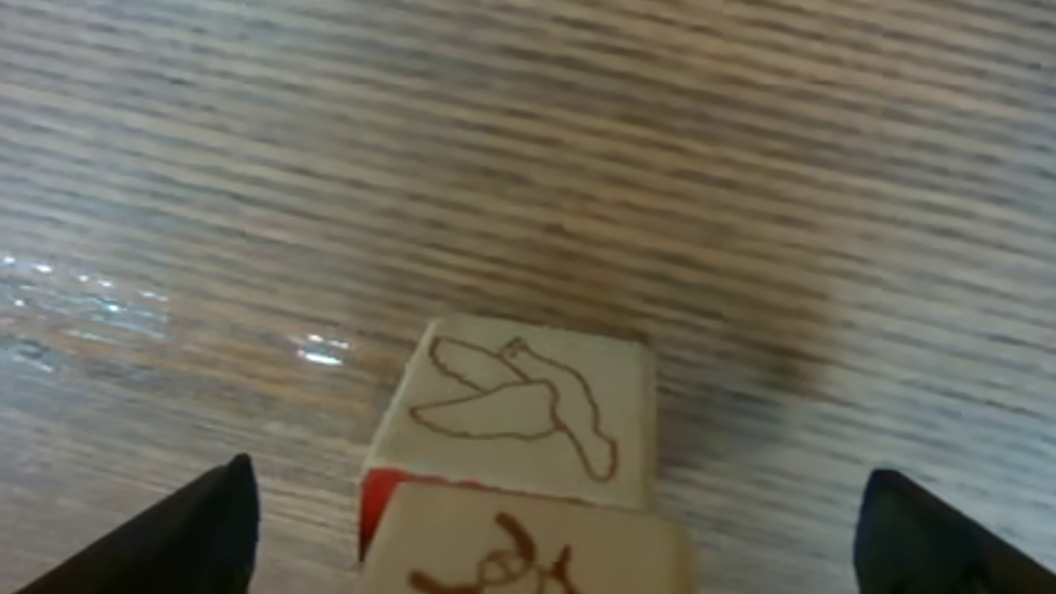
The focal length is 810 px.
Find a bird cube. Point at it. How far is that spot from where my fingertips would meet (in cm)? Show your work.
Where the fingertips would meet: at (555, 507), depth ≈ 9.5 cm
Bird cube: at (523, 408), depth ≈ 8.9 cm
Forward = object depth − fingertip depth = 8.9 − 9.5 = -0.6 cm
Right of the fingertips ≈ -0.4 cm
Down from the fingertips ≈ -1.3 cm
Straight-line distance = √(forward² + right² + down²) = √((-0.6)² + (-0.4)² + (-1.3)²) = 1.5 cm
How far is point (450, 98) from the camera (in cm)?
9.6
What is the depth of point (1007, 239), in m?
0.095
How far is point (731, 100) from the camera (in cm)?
9.2
